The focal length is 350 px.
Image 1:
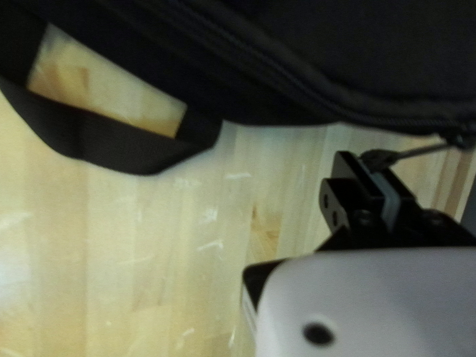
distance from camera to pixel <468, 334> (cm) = 6.5
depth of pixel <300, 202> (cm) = 27.2
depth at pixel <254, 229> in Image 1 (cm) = 25.6
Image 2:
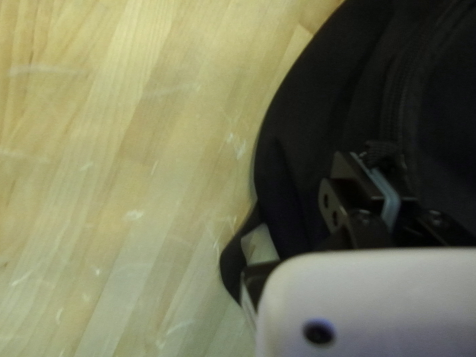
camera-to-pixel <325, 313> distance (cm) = 6.9
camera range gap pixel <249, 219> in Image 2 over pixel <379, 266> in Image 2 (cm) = 20.3
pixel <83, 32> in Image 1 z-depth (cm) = 15.9
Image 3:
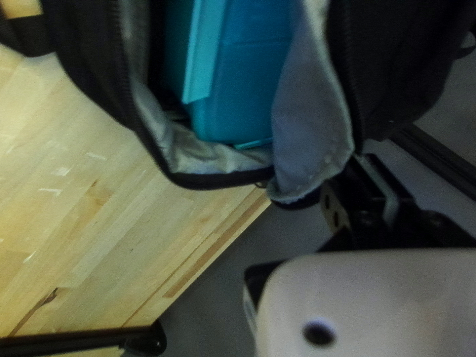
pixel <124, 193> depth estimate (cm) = 36.2
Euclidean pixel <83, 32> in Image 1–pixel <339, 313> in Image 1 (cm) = 16.0
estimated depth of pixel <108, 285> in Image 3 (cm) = 46.0
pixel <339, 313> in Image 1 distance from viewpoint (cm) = 6.9
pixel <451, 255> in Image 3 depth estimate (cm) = 8.2
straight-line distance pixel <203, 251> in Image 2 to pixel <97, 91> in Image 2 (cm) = 14.0
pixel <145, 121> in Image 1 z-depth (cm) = 19.0
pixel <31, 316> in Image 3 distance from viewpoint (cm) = 41.1
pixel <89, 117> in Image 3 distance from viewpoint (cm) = 28.2
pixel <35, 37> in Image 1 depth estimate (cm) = 15.2
